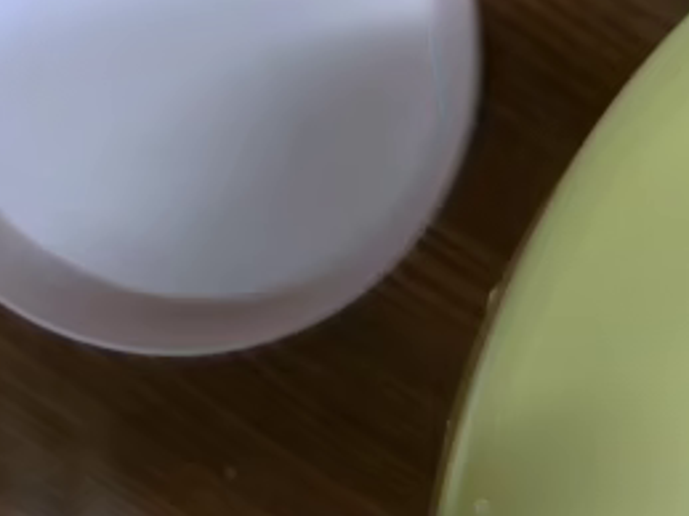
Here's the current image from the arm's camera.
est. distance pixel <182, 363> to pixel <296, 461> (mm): 52
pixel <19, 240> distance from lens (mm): 294
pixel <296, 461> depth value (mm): 303
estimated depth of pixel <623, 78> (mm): 291
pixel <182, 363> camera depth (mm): 303
